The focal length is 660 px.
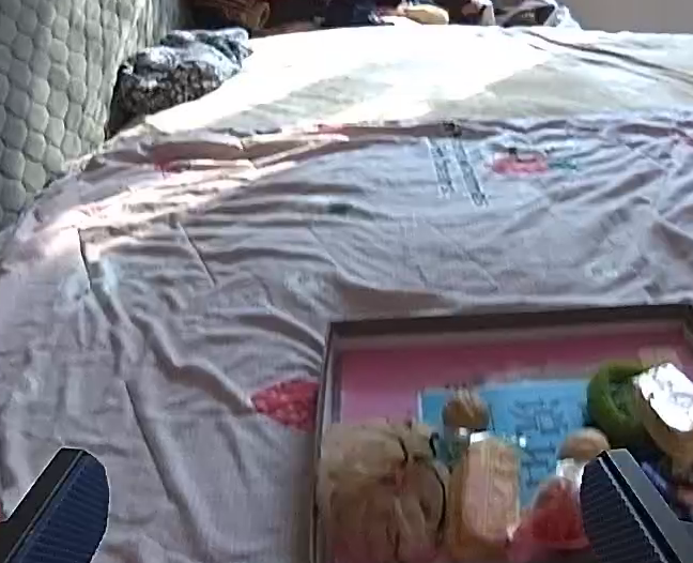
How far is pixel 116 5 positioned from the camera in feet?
3.991

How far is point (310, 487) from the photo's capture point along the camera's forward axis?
430 mm

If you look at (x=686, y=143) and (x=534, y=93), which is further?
(x=534, y=93)

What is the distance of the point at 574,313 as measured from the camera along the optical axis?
1.705 ft

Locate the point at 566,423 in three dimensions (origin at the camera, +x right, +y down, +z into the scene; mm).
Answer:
(158, 102, 450)

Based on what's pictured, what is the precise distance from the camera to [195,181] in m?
0.818

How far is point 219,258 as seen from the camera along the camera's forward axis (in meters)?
0.664

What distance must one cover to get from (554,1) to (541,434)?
7.493 feet

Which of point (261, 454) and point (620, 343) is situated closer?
point (261, 454)

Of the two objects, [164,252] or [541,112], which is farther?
[541,112]

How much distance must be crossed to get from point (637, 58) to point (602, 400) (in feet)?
3.735

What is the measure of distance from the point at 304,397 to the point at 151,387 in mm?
125

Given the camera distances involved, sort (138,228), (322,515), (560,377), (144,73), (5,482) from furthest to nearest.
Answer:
(144,73) > (138,228) > (560,377) > (5,482) > (322,515)

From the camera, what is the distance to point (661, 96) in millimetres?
1080

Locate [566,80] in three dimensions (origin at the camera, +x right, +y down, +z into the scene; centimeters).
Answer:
(41.9, -38.2, 117.3)

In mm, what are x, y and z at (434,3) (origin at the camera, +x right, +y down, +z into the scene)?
(299, -943, 2100)

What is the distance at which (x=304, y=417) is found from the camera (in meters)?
0.484

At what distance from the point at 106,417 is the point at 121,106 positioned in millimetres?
886

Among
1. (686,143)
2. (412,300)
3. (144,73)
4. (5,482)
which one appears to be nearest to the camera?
(5,482)

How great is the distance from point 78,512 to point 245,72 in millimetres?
1376

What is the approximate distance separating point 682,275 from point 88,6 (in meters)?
1.115

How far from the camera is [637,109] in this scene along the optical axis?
1.013 m

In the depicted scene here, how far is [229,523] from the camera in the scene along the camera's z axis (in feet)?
1.317
